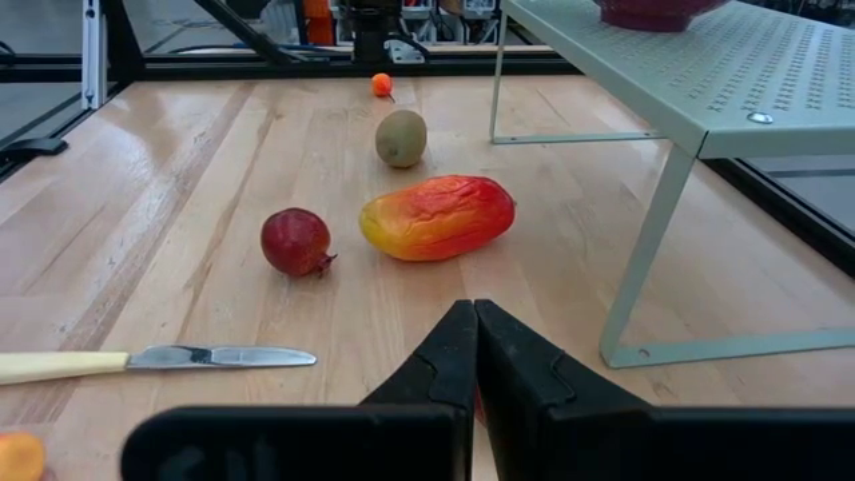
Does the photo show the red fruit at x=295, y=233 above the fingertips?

Yes.

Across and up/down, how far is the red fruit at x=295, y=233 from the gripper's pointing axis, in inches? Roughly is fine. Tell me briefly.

It's 4 inches left and 2 inches down.

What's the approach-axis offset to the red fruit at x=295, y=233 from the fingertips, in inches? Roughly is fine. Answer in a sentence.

The approach depth from the fingertips to the red fruit at x=295, y=233 is about 7 inches.

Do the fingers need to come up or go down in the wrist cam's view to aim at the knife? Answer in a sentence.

Seen from the hand camera, aiming at the knife calls for a shift down.

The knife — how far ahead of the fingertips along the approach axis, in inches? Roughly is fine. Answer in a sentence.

The approach-axis offset between the TCP and the knife is 4 inches.

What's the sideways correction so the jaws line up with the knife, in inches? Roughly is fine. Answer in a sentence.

The lateral offset of the knife from the gripper fingertips is 10 inches left.

